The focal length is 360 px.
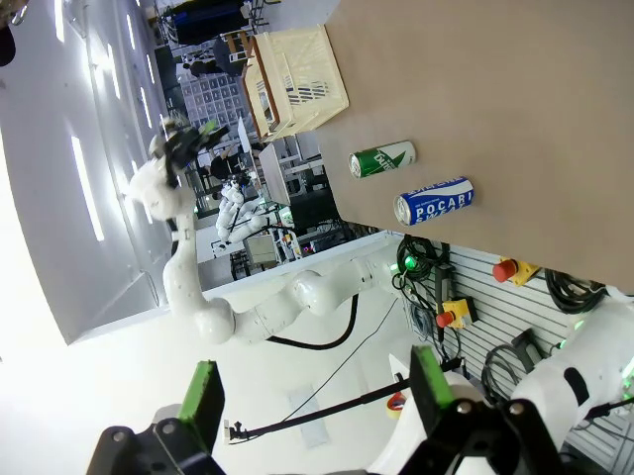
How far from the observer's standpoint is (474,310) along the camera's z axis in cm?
89.6

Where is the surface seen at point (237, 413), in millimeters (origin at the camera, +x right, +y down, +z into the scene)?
(-348, 770, 1549)

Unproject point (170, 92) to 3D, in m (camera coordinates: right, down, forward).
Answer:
(-2.435, -2.707, 5.533)

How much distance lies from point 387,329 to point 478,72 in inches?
52.66

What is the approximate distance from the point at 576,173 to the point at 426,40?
1.136 feet

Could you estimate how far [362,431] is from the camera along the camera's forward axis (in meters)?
1.59

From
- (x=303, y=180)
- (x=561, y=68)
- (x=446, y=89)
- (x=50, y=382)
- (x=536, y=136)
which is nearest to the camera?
(x=561, y=68)

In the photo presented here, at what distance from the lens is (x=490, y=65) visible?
433 millimetres

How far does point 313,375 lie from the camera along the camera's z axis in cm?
159.3

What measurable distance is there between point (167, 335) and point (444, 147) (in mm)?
1416

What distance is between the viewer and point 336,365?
5.269 feet

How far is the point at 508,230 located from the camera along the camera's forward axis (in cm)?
53.5

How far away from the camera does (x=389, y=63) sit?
0.68m

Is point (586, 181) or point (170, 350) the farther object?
point (170, 350)

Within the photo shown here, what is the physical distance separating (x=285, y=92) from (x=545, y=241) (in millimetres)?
679

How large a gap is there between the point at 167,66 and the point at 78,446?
6.04 m

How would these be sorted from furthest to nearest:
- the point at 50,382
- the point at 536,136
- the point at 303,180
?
the point at 303,180, the point at 50,382, the point at 536,136

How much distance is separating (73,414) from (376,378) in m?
1.63

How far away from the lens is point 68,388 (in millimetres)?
1512

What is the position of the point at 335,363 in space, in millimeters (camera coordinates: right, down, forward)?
(109, 530, 1605)

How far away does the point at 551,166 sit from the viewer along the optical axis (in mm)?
406

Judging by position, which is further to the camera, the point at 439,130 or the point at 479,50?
the point at 439,130

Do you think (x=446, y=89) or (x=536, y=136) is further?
(x=446, y=89)
